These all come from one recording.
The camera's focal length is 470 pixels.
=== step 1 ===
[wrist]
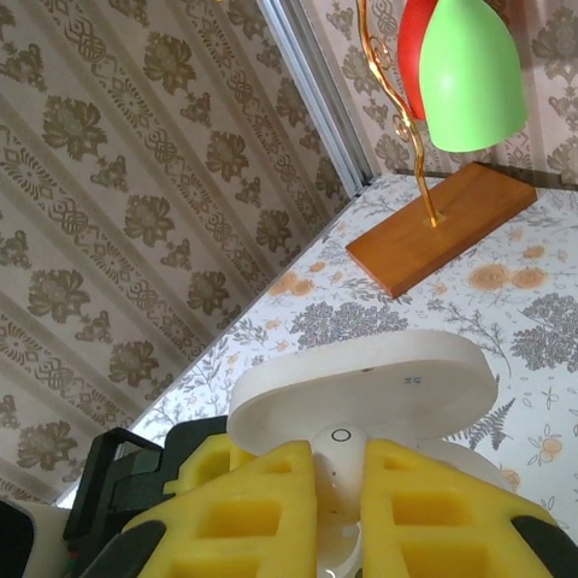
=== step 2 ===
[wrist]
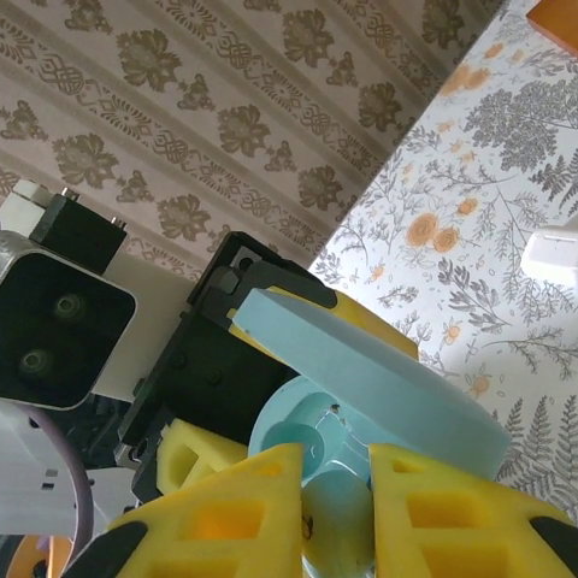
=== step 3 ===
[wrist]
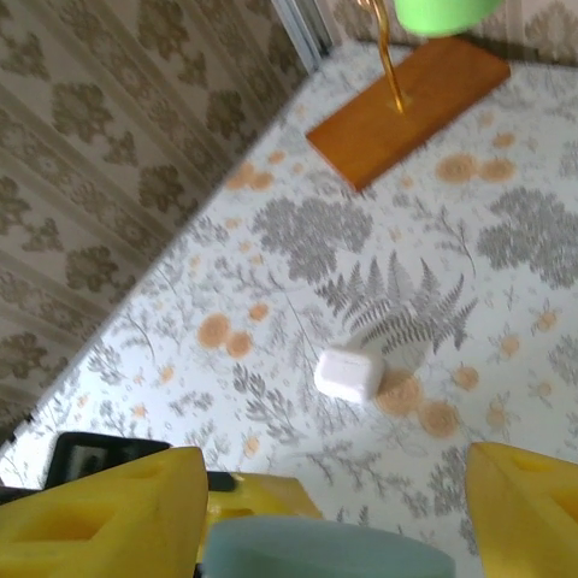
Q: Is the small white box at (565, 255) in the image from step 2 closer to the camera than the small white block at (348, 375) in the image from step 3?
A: yes
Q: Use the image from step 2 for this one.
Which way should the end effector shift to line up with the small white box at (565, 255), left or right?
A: right
